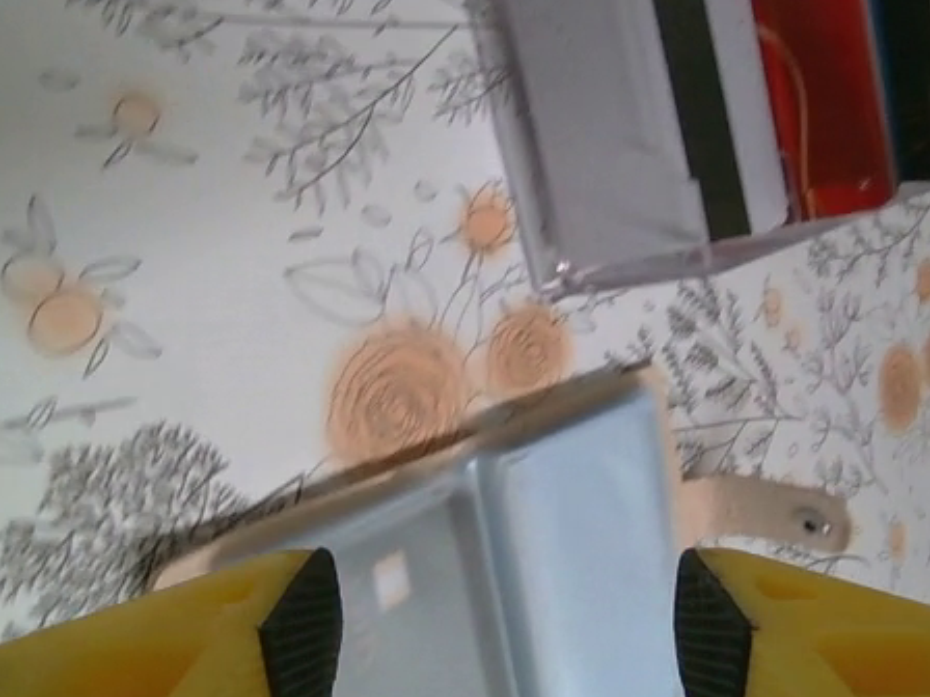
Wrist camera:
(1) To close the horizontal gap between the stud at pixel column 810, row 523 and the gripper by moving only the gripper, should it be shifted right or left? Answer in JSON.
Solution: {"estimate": "right"}
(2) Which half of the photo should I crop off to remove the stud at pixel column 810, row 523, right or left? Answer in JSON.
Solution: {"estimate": "right"}
